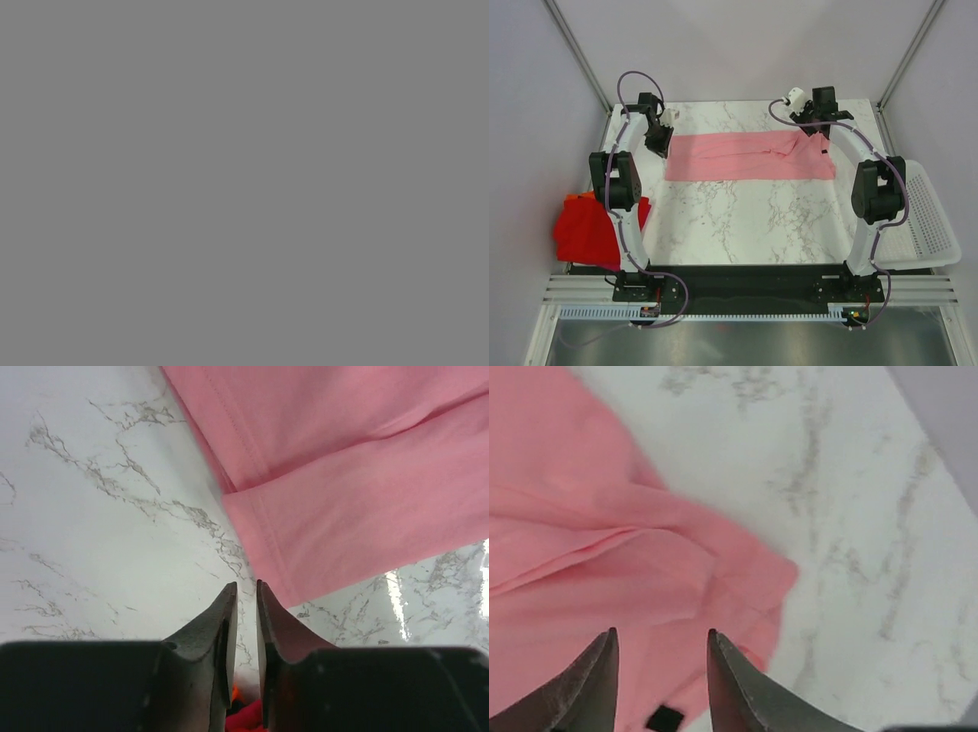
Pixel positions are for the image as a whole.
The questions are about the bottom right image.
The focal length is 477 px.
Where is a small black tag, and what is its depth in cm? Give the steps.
Pixel: (664, 720)
Edge pixels: (652, 715), (679, 728)
Size in pixels = √((679 − 652)² + (728 − 715)²) = 30 px
Real size ≈ 1.9 cm
Distance = focal length × real size ÷ size in pixels = 477 × 1.9 ÷ 30 = 30.2 cm
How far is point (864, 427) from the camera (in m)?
0.32
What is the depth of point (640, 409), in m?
0.26
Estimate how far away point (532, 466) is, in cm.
24.3
